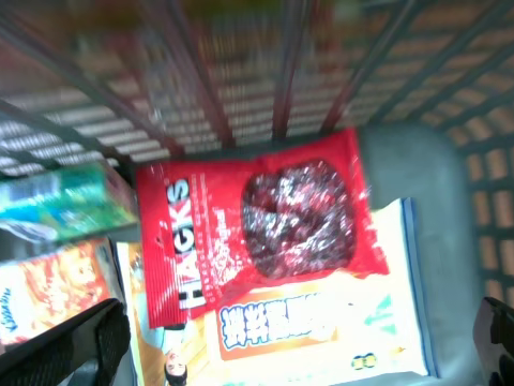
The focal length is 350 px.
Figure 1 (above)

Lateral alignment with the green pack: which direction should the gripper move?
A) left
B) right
A)
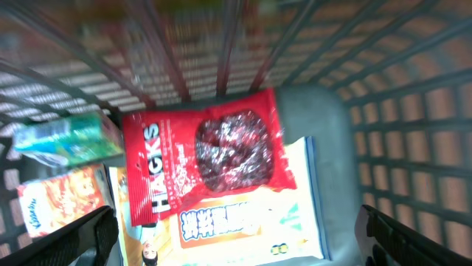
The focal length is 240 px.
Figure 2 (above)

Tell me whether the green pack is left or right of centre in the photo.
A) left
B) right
A)
